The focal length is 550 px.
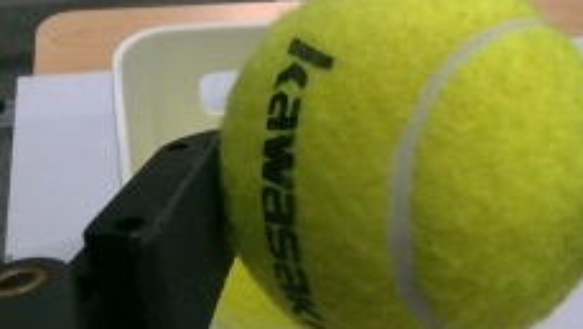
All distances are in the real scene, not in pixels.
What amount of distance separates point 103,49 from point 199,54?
0.197 metres

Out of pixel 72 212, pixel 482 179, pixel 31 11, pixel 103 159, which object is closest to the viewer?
pixel 482 179

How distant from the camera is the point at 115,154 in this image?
312 millimetres

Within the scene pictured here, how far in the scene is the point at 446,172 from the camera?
0.062 metres

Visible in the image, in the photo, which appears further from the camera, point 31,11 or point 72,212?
point 31,11

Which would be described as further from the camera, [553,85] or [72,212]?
[72,212]

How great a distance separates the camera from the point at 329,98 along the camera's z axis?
0.220 feet

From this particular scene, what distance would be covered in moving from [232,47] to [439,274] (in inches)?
7.34

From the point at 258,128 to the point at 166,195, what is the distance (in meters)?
0.018

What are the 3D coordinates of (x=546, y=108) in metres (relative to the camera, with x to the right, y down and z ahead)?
(0.031, -0.007, 0.064)

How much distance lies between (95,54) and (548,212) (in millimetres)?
386

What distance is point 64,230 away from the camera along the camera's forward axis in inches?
10.87

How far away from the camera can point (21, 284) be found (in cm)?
7.6

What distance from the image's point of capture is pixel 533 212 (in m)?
0.063

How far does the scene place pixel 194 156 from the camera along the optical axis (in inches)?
3.72

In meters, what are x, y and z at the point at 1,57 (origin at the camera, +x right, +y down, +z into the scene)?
(-0.684, -0.250, 1.470)

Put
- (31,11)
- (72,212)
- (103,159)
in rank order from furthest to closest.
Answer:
(31,11), (103,159), (72,212)

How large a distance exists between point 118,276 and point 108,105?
0.280 metres

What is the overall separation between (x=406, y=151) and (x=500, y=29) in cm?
2.0

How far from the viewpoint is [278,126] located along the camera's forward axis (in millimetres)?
71

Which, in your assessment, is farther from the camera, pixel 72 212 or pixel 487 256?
pixel 72 212

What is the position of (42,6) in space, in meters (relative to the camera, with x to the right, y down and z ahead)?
(-0.648, -0.412, 1.622)

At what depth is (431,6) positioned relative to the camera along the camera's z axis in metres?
0.068
